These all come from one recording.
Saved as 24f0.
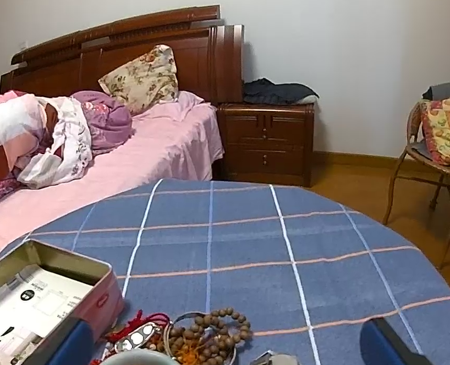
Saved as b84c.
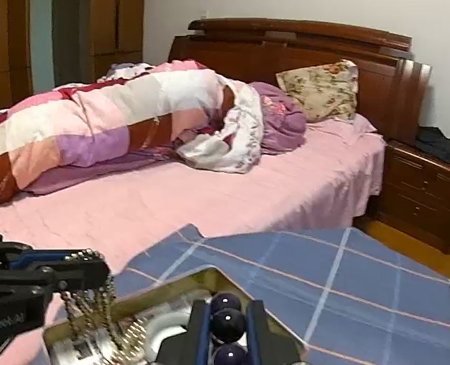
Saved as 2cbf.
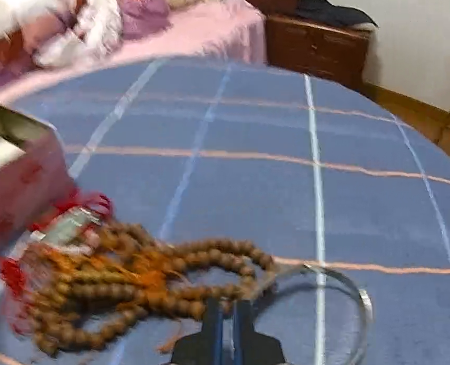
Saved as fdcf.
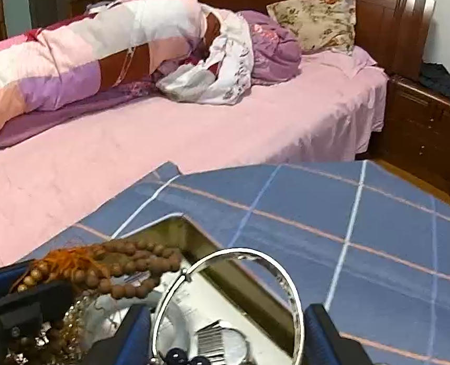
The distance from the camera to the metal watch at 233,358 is 17.9 centimetres.
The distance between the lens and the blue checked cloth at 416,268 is 24.3 centimetres.
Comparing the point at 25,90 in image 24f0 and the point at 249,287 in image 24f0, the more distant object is the point at 25,90 in image 24f0.
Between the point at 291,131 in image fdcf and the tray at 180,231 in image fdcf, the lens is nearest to the tray at 180,231 in image fdcf.
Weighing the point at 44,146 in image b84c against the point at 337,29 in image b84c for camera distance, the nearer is the point at 44,146 in image b84c.
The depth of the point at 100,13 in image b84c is 253.2 centimetres.
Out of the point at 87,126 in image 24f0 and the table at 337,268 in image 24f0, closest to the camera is the table at 337,268 in image 24f0.
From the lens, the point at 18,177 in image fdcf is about 60.4 centimetres away.
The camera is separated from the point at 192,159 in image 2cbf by 24.2 centimetres.
